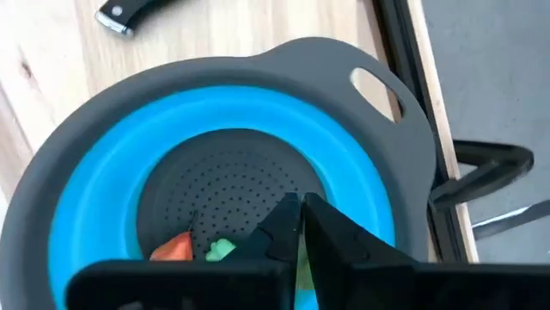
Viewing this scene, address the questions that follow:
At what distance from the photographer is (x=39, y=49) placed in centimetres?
22.8

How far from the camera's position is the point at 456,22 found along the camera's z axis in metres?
1.073

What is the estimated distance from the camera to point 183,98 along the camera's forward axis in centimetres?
13.7

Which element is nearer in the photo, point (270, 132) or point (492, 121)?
point (270, 132)

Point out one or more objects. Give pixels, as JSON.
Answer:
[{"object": "green fruit", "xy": [220, 251]}]

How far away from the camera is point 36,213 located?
0.124 meters

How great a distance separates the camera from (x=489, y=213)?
118.5 centimetres

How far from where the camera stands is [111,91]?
119 mm

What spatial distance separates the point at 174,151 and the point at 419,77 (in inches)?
8.46

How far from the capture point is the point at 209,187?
0.203 meters

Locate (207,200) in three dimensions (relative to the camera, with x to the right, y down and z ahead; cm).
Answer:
(-5.0, 3.2, 20.4)

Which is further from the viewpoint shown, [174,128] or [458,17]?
[458,17]

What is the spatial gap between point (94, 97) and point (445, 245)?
0.979ft

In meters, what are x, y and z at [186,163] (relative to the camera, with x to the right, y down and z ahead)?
(-0.063, 0.005, 0.195)

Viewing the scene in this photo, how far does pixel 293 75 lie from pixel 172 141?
0.087 meters

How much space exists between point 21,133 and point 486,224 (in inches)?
59.32

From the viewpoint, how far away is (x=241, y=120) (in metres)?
0.168

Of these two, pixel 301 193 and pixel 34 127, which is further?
pixel 34 127
